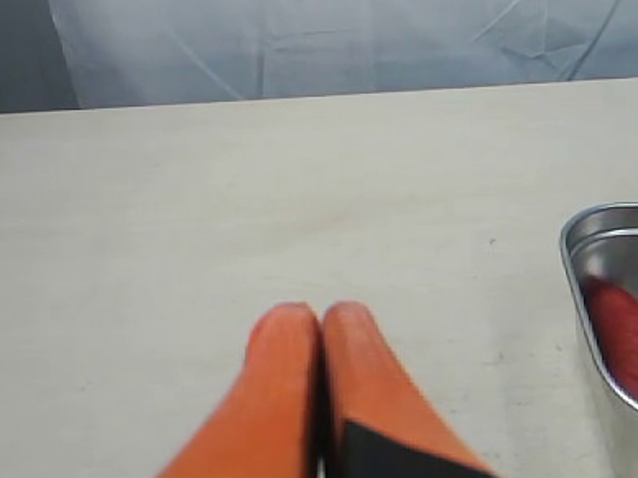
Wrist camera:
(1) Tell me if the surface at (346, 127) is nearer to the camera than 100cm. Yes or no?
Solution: Yes.
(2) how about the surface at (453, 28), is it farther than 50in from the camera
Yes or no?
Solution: No.
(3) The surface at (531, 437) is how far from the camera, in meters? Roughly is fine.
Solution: That's 0.37m.
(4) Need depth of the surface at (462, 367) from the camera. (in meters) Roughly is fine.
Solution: Estimated at 0.41m.
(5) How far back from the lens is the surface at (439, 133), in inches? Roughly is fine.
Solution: 24in.
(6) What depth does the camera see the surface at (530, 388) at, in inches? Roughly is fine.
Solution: Approximately 16in.
